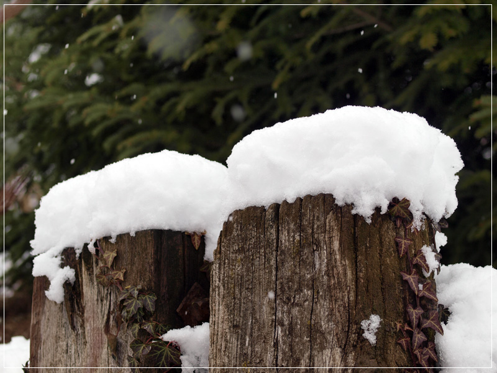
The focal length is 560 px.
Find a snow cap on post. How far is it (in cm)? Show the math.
Location: (349, 162)
Endpoints: (228, 162), (461, 164)
Apparent size = √((461 − 228)² + (164 − 162)²) = 233 px
Physical size ≈ 25.2 cm
Depth = focal length × physical size / apparent size = 560 × 25.2 / 233 = 60.6 cm
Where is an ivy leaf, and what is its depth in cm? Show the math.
Location: (164, 355)
Endpoints: (150, 350), (181, 362)
Apparent size = √((181 − 150)² + (362 − 350)²) = 33 px
Physical size ≈ 4.1 cm
Depth = focal length × physical size / apparent size = 560 × 4.1 / 33 = 69.6 cm
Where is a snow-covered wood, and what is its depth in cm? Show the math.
Location: (308, 287)
Endpoints: (211, 298), (429, 240)
Apparent size = √((429 − 211)² + (298 − 240)²) = 226 px
Physical size ≈ 24.0 cm
Depth = focal length × physical size / apparent size = 560 × 24.0 / 226 = 59.5 cm
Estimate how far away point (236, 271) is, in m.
0.638
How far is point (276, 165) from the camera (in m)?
0.615
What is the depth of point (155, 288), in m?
0.720
